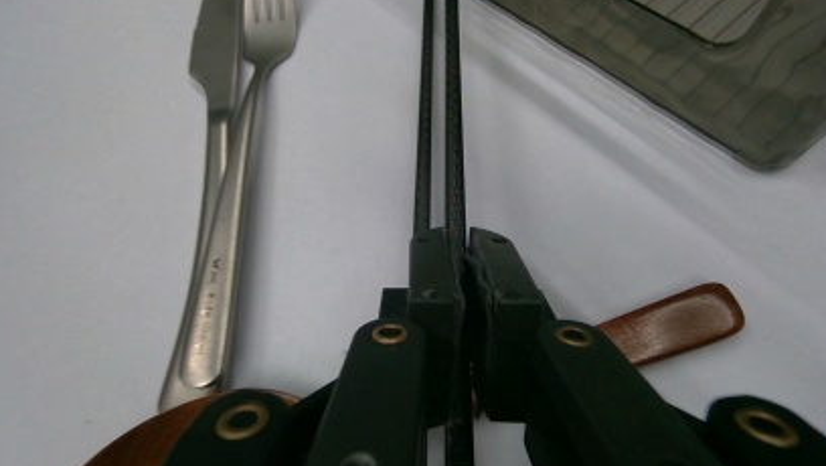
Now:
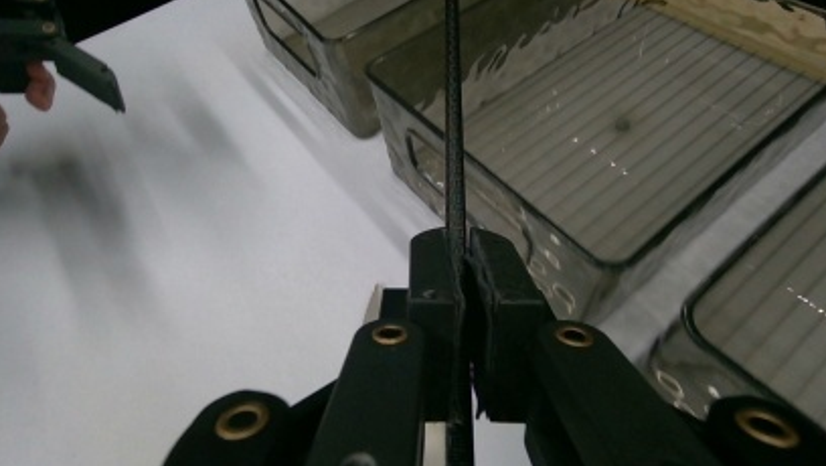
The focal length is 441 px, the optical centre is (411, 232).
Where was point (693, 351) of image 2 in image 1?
out of view
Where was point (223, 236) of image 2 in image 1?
out of view
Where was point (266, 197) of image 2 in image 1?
out of view
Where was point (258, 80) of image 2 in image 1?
out of view
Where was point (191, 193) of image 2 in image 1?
out of view
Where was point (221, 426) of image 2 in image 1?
on the gripper
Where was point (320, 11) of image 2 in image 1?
out of view
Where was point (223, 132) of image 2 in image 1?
out of view
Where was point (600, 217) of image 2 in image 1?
out of view
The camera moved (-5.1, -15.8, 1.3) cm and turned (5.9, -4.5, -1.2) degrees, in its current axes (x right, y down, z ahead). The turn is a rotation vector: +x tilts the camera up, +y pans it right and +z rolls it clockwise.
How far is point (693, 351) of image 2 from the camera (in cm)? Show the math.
Same point in image 1: out of view, so can't triangulate
Estimated depth ≈ 13.4 cm
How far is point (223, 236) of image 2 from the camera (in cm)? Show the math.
Same point in image 1: out of view, so can't triangulate
Estimated depth ≈ 27.0 cm
